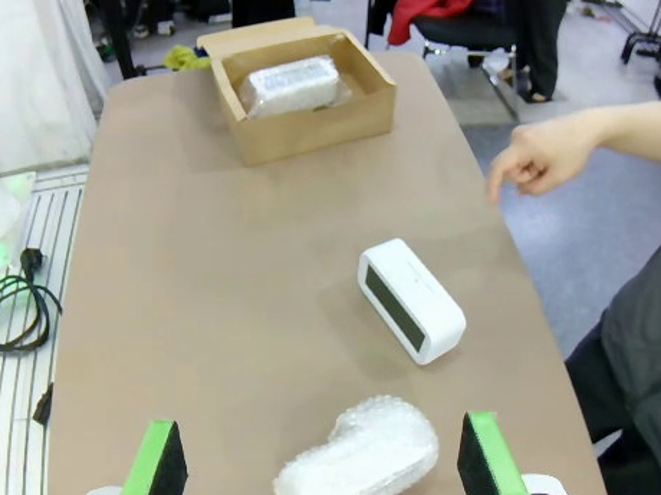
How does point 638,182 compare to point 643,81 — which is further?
point 643,81

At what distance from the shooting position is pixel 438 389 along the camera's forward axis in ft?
1.794

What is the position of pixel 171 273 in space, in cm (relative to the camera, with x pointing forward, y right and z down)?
(64.3, -20.1, 3.1)

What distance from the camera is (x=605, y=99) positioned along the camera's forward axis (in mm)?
2558

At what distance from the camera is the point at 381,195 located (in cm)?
72.8

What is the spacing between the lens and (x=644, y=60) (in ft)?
9.527

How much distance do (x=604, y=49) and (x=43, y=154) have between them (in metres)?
3.284

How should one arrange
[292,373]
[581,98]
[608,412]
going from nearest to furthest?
[292,373]
[608,412]
[581,98]

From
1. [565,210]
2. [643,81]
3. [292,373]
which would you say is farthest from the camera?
[643,81]

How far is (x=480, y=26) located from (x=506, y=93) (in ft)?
1.532

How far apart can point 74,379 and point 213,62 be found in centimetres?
52.2

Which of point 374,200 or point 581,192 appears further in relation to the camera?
point 581,192

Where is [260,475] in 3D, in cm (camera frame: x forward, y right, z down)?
(48.5, -6.9, 22.7)

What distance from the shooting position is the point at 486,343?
58.2cm

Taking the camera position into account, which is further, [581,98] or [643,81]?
[643,81]

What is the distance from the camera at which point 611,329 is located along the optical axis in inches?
25.56

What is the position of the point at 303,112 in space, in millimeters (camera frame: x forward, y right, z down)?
(727, -37, -192)

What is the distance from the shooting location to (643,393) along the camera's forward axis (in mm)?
576

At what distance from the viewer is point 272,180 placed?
747 mm

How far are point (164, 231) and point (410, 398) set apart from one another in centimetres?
38.9

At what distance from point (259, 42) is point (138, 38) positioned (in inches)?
90.15

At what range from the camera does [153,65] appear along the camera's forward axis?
252.4 cm

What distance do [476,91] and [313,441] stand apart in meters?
2.329
